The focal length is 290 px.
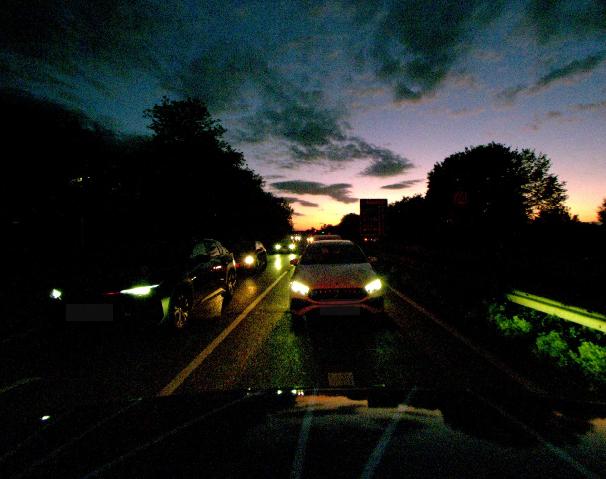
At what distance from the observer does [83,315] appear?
4.22 metres

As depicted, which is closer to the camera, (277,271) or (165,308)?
(165,308)

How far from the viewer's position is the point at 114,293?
4.47m

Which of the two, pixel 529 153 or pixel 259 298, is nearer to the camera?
pixel 259 298

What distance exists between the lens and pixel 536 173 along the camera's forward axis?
2603 cm

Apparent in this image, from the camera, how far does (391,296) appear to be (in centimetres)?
781

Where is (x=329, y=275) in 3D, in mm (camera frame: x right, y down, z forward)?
(524, 700, 5741)

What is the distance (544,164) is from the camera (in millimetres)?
27844

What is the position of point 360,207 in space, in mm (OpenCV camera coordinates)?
(5148, -2818, 25960)

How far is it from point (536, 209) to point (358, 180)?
18389 millimetres

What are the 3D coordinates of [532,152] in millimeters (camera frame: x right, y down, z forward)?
(22478, -8543, 27809)

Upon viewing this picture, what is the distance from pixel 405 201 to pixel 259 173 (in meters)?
30.6

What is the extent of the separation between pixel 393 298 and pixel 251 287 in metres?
4.93

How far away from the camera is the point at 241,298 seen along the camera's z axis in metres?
8.33

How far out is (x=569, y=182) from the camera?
87.3ft

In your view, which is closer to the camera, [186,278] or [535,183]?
[186,278]

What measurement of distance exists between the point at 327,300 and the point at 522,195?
101 ft

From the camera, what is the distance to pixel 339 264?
731 cm

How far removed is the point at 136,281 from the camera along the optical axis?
506 centimetres

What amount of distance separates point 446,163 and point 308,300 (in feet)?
124

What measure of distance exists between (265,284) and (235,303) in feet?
9.22

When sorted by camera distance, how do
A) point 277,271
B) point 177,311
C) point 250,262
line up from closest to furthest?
1. point 177,311
2. point 250,262
3. point 277,271

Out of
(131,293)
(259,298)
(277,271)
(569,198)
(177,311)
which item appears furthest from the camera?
(569,198)
